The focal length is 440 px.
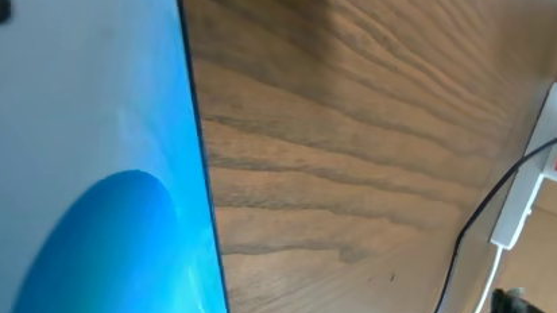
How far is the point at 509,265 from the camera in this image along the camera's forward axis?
88.7 centimetres

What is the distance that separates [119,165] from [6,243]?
0.02m

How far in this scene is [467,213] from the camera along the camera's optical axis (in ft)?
1.17

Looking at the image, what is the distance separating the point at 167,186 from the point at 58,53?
32 mm

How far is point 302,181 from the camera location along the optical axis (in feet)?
0.45

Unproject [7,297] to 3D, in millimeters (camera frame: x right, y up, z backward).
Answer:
(-40, -21, -67)

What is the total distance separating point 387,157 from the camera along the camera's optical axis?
0.595ft

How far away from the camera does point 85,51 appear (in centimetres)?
6.8

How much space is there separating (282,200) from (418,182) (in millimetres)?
119

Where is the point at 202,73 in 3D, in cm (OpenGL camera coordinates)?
(-1.5, 1.7, -9.2)

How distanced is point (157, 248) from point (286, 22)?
59mm

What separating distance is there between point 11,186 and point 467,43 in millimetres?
203

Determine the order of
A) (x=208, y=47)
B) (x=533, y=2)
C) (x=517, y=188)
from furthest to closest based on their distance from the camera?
(x=517, y=188)
(x=533, y=2)
(x=208, y=47)

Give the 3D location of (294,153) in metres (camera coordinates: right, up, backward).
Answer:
(0.005, 0.001, -0.128)

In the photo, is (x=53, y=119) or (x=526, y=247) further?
(x=526, y=247)

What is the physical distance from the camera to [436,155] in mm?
233

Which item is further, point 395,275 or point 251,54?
point 395,275

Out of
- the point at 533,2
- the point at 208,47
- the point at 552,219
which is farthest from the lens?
the point at 552,219

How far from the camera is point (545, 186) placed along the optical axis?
0.84 meters

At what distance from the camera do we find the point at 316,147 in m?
0.14

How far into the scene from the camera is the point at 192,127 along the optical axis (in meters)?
0.09

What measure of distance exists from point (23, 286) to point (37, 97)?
0.03 meters
